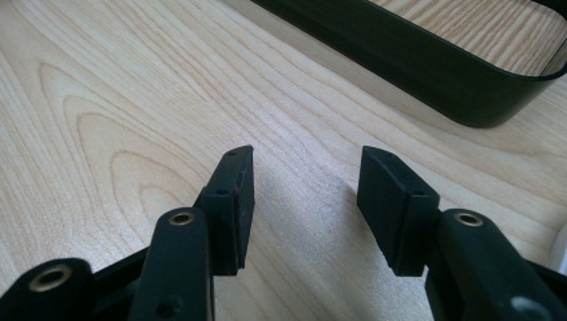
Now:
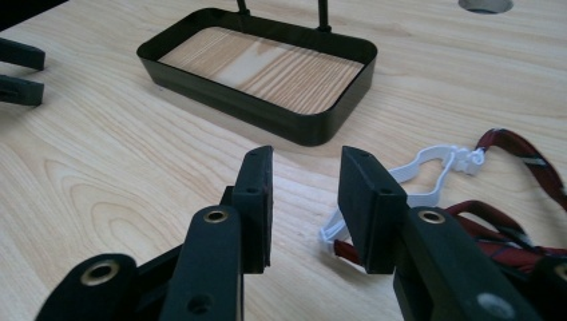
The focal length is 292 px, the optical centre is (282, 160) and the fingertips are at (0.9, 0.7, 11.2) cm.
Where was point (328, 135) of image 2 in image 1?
[503, 117]
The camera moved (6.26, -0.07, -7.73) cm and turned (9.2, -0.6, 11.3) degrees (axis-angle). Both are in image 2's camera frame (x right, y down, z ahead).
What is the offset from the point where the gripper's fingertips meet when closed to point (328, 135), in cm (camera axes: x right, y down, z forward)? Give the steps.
In image 1: (503, 117)
Lens distortion: small
Without the rotation = (503, 117) rotated by (-9.2, 0.6, -11.3) degrees = (495, 122)
Parallax in x = 495 - 328 = 167 px
Pixels from centre = 495 - 282 = 213 px
Depth = (focal length · move right - pixels from centre · move ahead) / parallax = (292 · 6.26 - 213 · (-7.73)) / 167 = (1827.92 - (-1646.49)) / 167 = 3474.41 / 167 = 20.8 cm
Right of the camera = (x - centre x) · depth / focal length = (328 - 282) · 20.8 / 292 = 3.3 cm
Down from the camera = (y - centre y) · depth / focal length = (135 - 160) · 20.8 / 292 = -1.8 cm
Offset = (right, down, depth) - fingertips = (3.3, -1.8, 20.8) - (0.9, 0.7, 11.2) = (2.4, -2.5, 9.6) cm
Between the fingers? no
